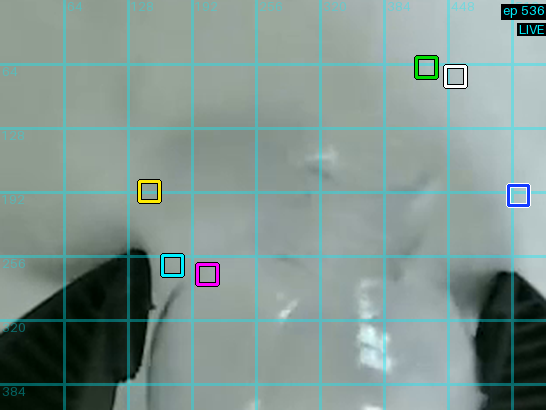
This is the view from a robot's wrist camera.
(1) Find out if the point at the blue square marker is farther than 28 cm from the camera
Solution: no
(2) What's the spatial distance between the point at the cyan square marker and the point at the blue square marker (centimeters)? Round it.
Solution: 6 cm
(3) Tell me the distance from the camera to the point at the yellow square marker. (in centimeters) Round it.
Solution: 13 cm
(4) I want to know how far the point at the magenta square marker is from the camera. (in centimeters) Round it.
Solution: 14 cm
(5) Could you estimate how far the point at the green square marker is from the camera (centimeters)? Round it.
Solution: 13 cm
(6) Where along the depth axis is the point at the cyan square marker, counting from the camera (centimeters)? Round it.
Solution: 14 cm
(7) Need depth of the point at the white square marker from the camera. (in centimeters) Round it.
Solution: 13 cm
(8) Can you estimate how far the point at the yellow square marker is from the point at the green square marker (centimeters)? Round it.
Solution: 5 cm
